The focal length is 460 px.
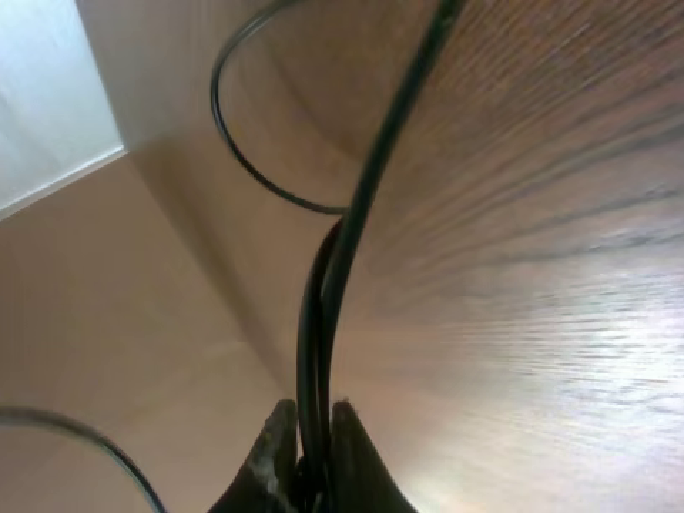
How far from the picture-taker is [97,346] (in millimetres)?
769

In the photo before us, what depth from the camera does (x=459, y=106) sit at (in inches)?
5.15

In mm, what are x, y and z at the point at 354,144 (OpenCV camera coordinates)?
(5, -45, 187)

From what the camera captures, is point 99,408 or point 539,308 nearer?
point 539,308

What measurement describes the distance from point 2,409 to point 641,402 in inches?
34.22

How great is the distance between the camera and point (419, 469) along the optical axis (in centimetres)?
36.7

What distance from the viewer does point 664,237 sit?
104mm

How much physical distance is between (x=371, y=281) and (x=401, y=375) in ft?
0.25

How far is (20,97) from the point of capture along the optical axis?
0.57 meters

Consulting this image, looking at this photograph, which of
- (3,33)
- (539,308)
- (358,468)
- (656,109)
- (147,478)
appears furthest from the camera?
(147,478)

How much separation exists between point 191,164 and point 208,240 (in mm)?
182

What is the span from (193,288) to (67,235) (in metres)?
0.23

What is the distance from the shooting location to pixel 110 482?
0.73 m

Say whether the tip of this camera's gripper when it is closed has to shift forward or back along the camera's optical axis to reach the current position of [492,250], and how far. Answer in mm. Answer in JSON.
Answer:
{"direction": "forward", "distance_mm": 59}

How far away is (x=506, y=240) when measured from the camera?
14.5cm

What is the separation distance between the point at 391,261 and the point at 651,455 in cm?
11.7

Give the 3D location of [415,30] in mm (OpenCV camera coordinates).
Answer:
(20, -63, 129)

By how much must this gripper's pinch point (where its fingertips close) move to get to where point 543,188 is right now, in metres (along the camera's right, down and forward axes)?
(0.057, -0.052, 0.028)

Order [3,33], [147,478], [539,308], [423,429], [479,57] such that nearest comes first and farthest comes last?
[479,57] → [539,308] → [423,429] → [3,33] → [147,478]

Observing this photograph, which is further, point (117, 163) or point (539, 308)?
point (117, 163)

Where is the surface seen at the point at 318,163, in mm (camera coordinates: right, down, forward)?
(-12, -45, 223)

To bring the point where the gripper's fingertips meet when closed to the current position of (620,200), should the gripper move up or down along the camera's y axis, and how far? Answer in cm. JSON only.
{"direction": "up", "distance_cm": 4.7}

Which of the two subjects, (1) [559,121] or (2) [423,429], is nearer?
(1) [559,121]

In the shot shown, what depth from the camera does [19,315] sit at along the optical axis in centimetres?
74.2

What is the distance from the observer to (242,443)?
81.1 centimetres

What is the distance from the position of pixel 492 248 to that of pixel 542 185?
0.03 meters

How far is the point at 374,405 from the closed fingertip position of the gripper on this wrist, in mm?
294
